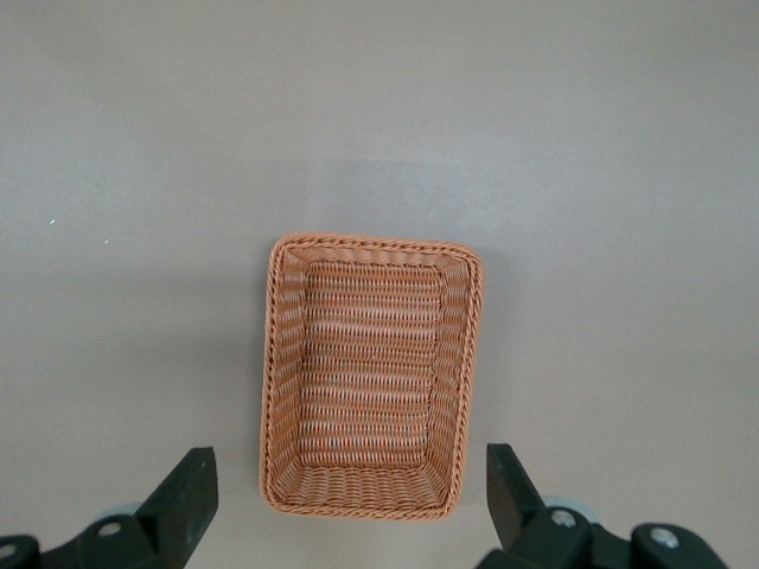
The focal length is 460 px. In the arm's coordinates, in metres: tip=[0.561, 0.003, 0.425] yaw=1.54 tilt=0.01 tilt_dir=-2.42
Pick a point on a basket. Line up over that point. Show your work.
Basket: pixel (372, 319)
Where the gripper would land: (373, 298)
Gap right in the picture: about -0.001 m
Gap up in the picture: about -0.028 m
Picture right, in the arm's axes = (cos(yaw), sin(yaw)) = (cos(1.54), sin(1.54)) = (0.031, 1.000)
Picture up, in the arm's axes = (-sin(yaw), cos(yaw)) = (-1.000, 0.031)
Move = gap right * picture right + gap up * picture up = -0.001 * (0.031, 1.000) + (-0.028) * (-1.000, 0.031) = (0.028, -0.002) m
Target = tip + move = (0.561, 0.003) + (0.028, -0.002) = (0.589, 0.001) m
Distance to move = sqrt(0.028^2 + (-0.002)^2) = 0.028 m
Lined up before moving (within 0.02 m)? 0.028 >= 0.02, so no
